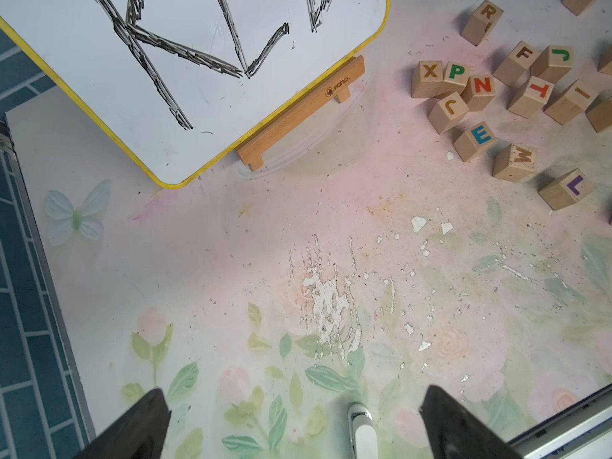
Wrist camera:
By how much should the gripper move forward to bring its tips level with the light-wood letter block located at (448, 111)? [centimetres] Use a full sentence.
Along the tool axis, the light-wood letter block located at (448, 111) sits beyond the tool tip by 30.5 centimeters.
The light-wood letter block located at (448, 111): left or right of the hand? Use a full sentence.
In this image, the light-wood letter block located at (448, 111) sits on the gripper's right.
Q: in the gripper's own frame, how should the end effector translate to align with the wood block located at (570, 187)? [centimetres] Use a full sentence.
Relative to where the gripper currently aims, the wood block located at (570, 187) lies 32.5 centimeters to the right and 0.3 centimeters up.
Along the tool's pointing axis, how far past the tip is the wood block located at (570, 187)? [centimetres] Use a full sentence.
The axial distance from the jaws to the wood block located at (570, 187) is 23.8 centimeters.
